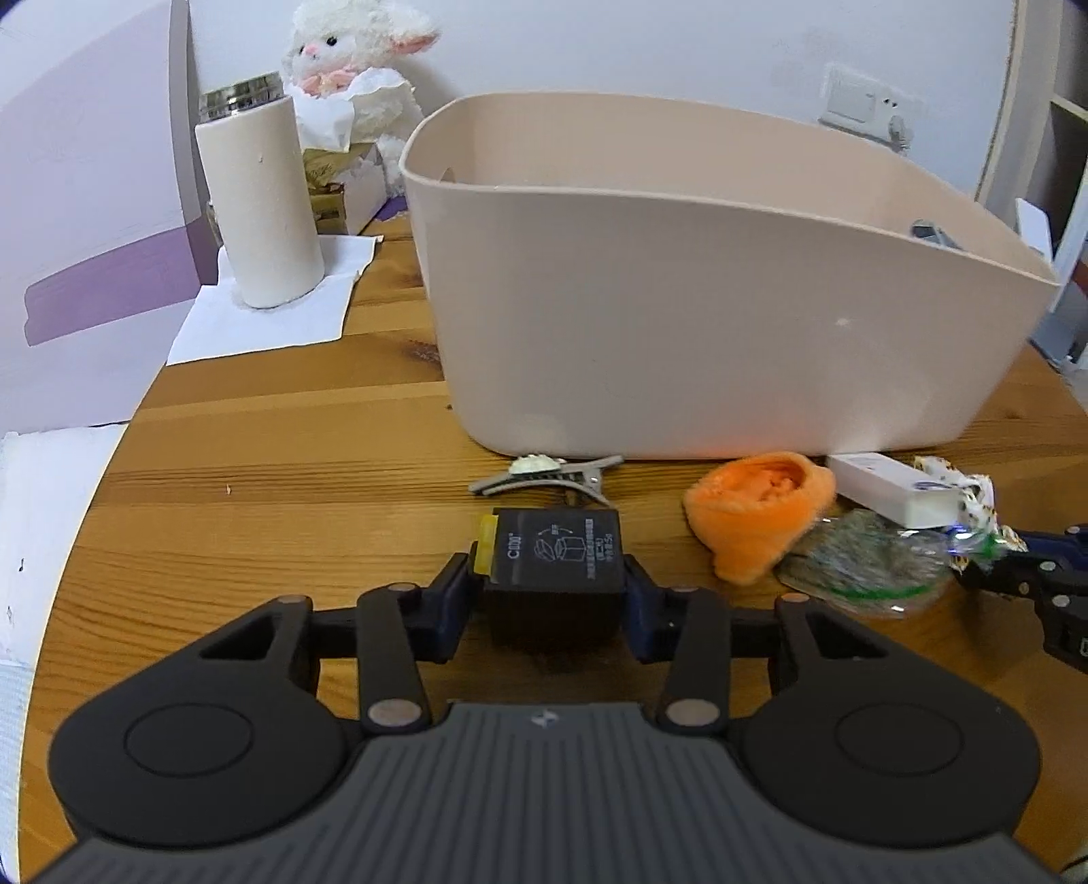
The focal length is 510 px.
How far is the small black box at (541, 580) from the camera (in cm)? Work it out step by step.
Actual span ~ 3.5 cm
Opposite edges: (489, 580), (623, 580)
Span in pixels = 623 - 489 = 134 px
Depth = focal length * actual span / span in pixels = 510 * 3.5 / 134 = 13.3 cm
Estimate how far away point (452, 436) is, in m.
0.220
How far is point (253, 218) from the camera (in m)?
0.251
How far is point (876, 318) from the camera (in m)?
0.139
